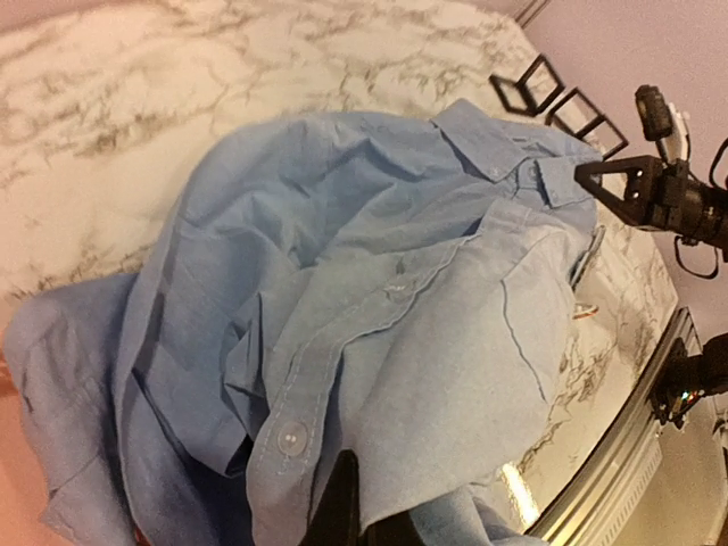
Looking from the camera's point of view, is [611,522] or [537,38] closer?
[611,522]

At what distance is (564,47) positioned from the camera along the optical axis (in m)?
0.671

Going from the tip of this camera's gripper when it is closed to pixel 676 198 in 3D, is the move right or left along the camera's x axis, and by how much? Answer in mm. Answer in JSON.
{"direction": "right", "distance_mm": 274}

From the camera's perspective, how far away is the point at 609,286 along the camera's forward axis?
47.7 centimetres

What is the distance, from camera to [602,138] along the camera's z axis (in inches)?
24.99

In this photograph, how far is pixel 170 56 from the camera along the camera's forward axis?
319 mm

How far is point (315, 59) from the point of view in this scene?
0.392 m

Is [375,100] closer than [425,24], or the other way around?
[375,100]

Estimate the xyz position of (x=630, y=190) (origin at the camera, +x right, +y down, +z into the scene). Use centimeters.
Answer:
(26.0, -7.4, 30.6)

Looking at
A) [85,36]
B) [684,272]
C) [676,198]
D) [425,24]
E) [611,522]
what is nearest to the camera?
[676,198]

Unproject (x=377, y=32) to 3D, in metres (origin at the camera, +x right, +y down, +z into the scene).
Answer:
(0.022, -0.316, 0.455)

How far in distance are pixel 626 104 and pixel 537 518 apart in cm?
75.3

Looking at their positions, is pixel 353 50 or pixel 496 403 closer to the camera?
pixel 496 403

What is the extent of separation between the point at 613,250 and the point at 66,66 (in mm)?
744

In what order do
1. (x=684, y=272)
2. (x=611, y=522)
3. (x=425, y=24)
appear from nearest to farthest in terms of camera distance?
(x=611, y=522)
(x=425, y=24)
(x=684, y=272)

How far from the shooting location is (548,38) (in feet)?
2.268

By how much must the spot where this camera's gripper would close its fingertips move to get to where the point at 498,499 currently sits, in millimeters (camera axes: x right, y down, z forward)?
(128, 163, 208)

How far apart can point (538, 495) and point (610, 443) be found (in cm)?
16.8

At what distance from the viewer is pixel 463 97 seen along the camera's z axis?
0.476 meters

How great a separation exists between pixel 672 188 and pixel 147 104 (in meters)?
0.476

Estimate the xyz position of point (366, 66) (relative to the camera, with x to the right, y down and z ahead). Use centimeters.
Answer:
(0.8, -23.9, 42.0)

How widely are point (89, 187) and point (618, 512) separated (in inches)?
27.42

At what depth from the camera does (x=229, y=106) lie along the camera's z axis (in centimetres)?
32.8

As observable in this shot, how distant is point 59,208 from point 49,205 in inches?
0.42

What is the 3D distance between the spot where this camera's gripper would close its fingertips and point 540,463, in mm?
336

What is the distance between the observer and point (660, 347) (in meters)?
0.517

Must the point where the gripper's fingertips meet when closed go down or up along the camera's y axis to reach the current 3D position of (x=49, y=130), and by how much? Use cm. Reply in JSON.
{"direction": "up", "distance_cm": 17.2}
